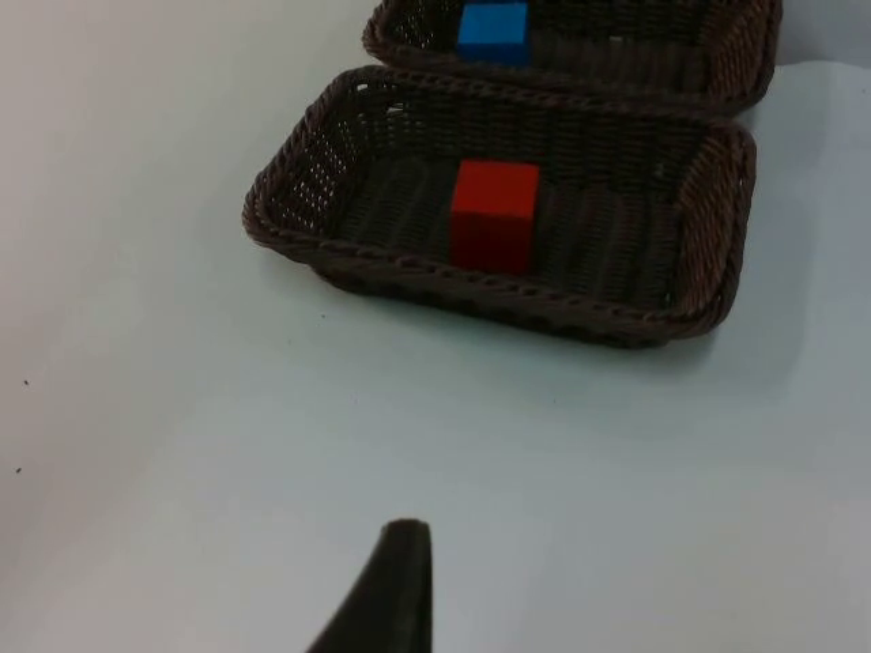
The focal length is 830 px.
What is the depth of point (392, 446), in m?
0.466
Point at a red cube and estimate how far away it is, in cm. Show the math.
Location: (494, 196)
Edges: (453, 212), (532, 220)
Size in the image = sqrt((532 - 453)**2 + (220 - 212)**2) = 79 px
Real size ~ 4.8 cm
Distance = focal length * real size / size in the image = 830 * 4.8 / 79 = 50.4 cm
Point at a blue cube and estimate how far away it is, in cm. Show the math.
Location: (494, 30)
Edges: (459, 34), (527, 34)
Size in the image = 527 - 459 = 68 px
Real size ~ 5.1 cm
Distance = focal length * real size / size in the image = 830 * 5.1 / 68 = 62.2 cm
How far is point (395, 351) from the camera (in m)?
0.512
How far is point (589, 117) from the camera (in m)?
0.561
